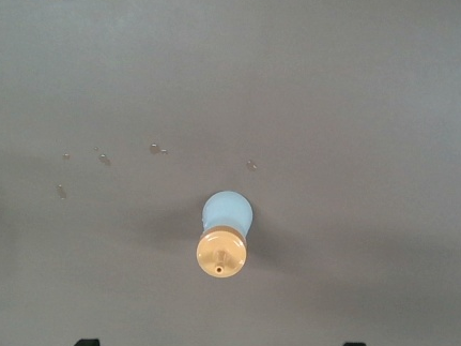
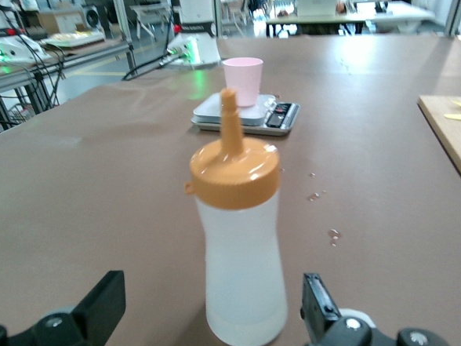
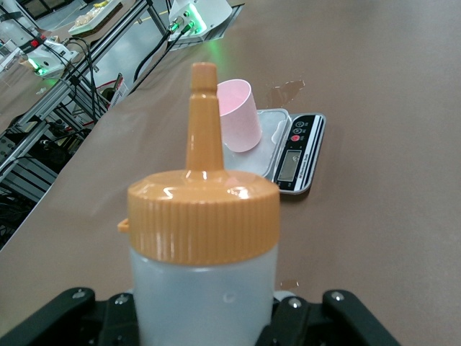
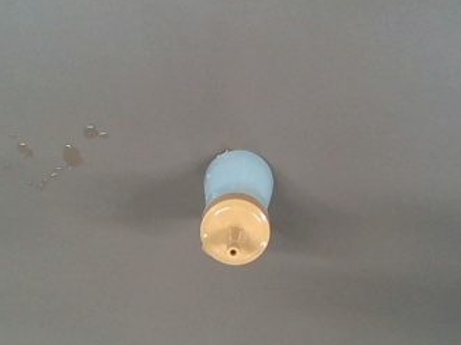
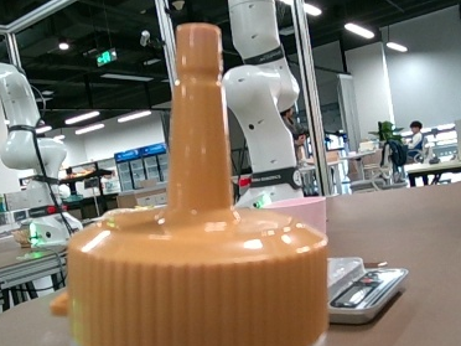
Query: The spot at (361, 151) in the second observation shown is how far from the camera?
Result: around 50.3 cm
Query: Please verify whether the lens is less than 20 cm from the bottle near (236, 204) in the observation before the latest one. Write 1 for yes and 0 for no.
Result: 0
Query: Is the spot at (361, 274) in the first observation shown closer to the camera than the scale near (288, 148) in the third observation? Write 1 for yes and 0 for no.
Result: 0
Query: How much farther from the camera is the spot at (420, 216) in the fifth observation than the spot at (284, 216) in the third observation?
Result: 65.2 cm
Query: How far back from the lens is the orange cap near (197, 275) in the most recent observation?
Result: around 7.2 cm
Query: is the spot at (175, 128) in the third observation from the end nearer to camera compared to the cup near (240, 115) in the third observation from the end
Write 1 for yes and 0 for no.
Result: 0
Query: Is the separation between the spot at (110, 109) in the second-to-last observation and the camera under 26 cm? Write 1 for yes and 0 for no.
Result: 0
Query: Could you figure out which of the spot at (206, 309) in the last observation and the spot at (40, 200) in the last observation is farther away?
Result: the spot at (40, 200) in the last observation
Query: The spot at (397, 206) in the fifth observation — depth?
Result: around 123.2 cm
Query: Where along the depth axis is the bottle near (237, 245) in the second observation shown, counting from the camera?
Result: around 18.8 cm
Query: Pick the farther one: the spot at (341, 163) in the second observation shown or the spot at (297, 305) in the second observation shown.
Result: the spot at (341, 163) in the second observation shown
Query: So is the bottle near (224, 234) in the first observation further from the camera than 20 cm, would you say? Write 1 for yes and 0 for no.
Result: 1
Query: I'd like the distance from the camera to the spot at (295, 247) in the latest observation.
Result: around 8.1 cm
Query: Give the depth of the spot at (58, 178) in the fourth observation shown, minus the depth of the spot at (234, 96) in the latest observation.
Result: -50.7 cm
